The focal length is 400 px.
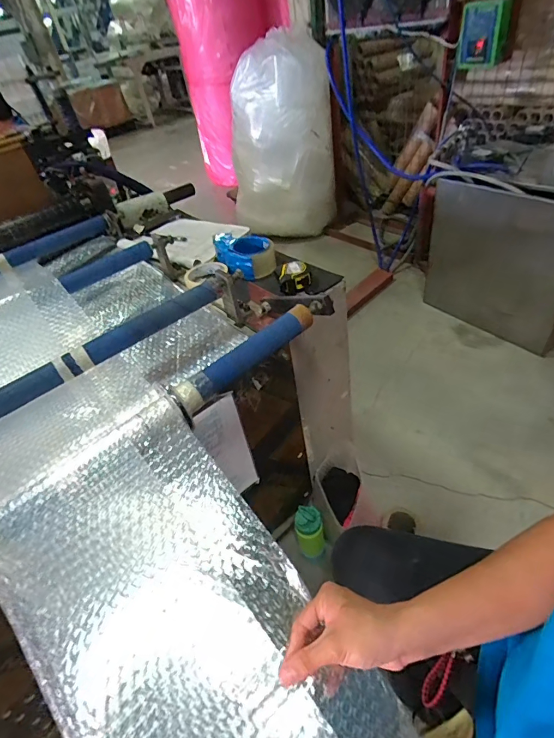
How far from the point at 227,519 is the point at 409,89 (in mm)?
2785

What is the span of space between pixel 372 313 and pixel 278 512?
105.4 centimetres

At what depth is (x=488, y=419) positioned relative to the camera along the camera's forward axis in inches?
55.40

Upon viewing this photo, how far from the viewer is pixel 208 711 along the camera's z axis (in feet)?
1.123

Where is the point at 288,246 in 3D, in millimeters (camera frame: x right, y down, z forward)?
(72, -797, 2602)

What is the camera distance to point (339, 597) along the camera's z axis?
36.9 centimetres

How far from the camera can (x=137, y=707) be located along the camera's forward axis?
13.26 inches

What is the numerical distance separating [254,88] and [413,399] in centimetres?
189.4

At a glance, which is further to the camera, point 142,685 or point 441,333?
point 441,333

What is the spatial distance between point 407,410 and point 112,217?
3.708 ft

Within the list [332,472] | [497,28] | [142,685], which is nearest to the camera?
[142,685]

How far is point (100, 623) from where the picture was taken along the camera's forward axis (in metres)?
0.363

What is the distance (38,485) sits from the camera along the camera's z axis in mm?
425

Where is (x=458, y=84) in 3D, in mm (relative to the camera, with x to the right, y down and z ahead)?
(810, -1270, 1793)

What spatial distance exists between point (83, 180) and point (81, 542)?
3.339 feet

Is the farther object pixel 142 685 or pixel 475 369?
pixel 475 369

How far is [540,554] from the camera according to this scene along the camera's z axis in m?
0.327

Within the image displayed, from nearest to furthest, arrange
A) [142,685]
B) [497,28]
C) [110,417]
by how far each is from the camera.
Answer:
[142,685], [110,417], [497,28]

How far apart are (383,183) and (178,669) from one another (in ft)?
9.142

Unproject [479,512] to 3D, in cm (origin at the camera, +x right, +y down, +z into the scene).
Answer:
(59.6, 42.4, 118.5)

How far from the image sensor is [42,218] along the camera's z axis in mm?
1054

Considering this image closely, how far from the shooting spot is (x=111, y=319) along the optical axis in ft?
2.668

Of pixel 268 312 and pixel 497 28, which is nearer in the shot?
pixel 268 312
